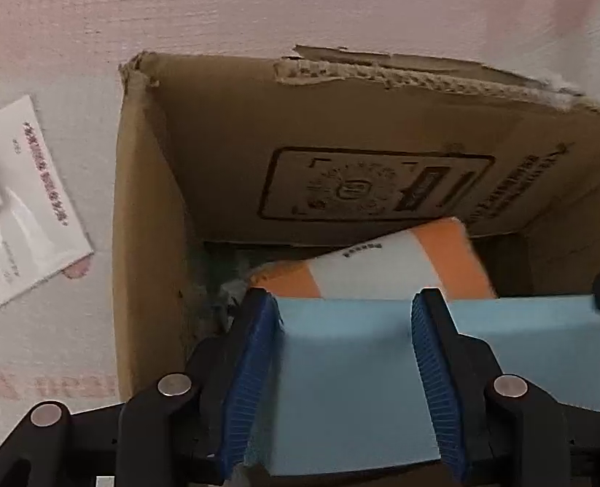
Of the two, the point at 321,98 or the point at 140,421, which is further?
the point at 321,98

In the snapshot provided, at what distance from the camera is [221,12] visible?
316mm

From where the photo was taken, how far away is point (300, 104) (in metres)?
0.142

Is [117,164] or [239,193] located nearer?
[117,164]

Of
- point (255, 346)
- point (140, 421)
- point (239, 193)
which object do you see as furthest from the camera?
point (239, 193)

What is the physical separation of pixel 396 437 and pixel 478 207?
0.437 ft

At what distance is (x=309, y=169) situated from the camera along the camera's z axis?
178mm

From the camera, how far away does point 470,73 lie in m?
0.145

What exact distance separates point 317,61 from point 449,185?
101 millimetres

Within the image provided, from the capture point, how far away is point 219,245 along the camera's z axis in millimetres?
233

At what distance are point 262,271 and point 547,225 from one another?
182mm

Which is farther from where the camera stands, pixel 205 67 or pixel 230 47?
pixel 230 47

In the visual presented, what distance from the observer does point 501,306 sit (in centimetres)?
15.4

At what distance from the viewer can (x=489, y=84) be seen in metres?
0.146

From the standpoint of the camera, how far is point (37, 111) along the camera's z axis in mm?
293

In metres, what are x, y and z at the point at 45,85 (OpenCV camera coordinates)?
(-0.206, -0.117, 0.300)

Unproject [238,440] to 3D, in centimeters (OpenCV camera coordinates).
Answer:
(-1.3, 3.8, 8.1)

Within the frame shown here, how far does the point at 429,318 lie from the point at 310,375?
0.048 metres

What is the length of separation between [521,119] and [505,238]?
0.150 m

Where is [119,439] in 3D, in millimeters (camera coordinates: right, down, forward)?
(-32, 35, 69)

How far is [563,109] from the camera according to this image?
156 mm

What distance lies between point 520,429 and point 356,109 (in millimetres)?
114

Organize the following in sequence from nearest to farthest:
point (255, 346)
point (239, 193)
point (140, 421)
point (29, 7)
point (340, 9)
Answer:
1. point (140, 421)
2. point (255, 346)
3. point (239, 193)
4. point (29, 7)
5. point (340, 9)
